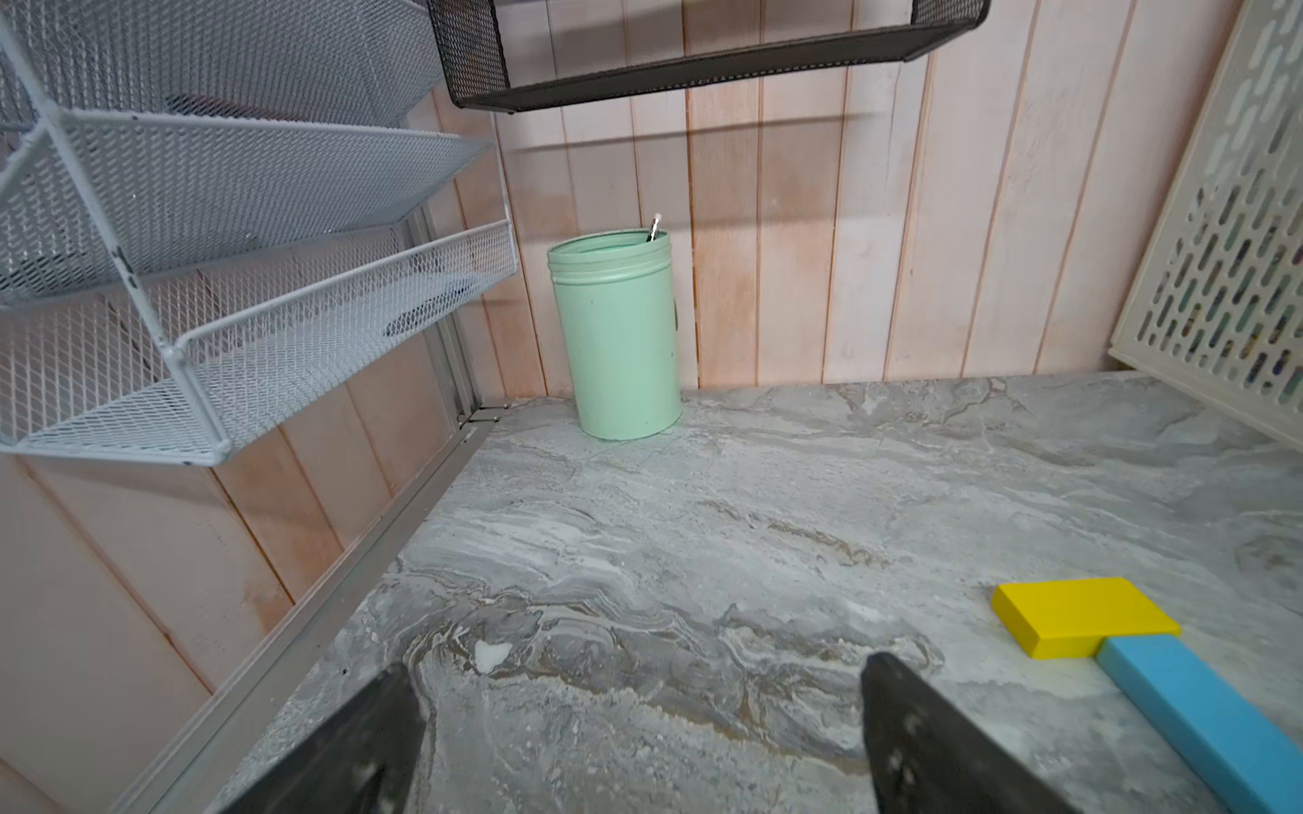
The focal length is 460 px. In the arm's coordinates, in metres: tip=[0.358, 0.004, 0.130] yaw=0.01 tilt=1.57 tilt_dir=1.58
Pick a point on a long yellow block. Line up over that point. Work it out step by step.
Long yellow block: pixel (1061, 617)
Spot straight below the gripper: below the picture
Gap right in the picture ≈ 0.187 m
Gap up in the picture ≈ 0.087 m
Picture right, in the arm's axes = (cos(yaw), sin(yaw)) = (cos(0.01), sin(0.01)) = (1.000, 0.010)
Picture up, in the arm's axes = (-sin(yaw), cos(yaw)) = (-0.010, 1.000)
Move = gap right · picture right + gap up · picture up = 0.187 · (1.000, 0.010) + 0.087 · (-0.010, 1.000) = (0.186, 0.089) m
New position = tip + move = (0.358, 0.004) + (0.186, 0.089) = (0.544, 0.093) m
Distance to move = √(0.186² + 0.089²) = 0.206 m
Lined up before the move (within 0.02 m)? 0.206 ≥ 0.02, so no
